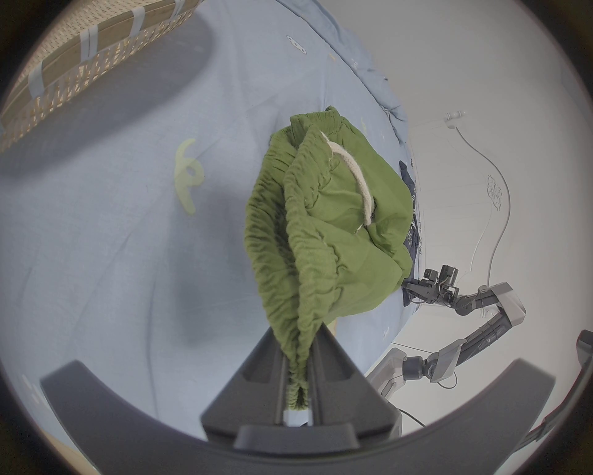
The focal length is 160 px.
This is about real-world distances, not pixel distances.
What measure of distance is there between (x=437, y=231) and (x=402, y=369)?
82.8cm

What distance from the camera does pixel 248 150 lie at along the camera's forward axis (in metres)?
0.123

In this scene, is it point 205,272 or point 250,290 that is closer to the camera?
point 205,272

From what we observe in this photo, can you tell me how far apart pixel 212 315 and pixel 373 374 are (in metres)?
0.482

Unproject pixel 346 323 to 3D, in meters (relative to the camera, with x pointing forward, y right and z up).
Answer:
(0.218, 0.075, -0.131)

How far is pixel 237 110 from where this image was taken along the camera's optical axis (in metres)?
0.115

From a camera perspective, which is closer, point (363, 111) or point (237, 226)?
point (237, 226)

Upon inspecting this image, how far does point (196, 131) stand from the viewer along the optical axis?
0.093m

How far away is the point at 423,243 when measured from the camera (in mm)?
856

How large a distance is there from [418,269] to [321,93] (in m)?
0.989

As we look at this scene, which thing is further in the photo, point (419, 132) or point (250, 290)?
point (419, 132)

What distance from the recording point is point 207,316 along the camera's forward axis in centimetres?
9.5

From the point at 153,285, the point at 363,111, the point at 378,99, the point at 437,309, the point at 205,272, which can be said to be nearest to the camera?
the point at 153,285

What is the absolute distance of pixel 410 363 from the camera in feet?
1.214

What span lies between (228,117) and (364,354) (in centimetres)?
43.1

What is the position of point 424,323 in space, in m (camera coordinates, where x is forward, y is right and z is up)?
(0.628, 0.665, -0.451)

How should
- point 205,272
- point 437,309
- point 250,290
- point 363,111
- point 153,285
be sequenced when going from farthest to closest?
point 437,309, point 363,111, point 250,290, point 205,272, point 153,285

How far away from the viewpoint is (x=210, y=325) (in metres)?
0.096

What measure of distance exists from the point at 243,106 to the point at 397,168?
26.97 inches

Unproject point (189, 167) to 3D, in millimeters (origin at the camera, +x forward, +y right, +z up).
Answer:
(92, -73, 48)

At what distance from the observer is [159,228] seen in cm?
7.9

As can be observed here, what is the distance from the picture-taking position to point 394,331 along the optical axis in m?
0.449

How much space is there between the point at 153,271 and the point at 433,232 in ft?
3.946
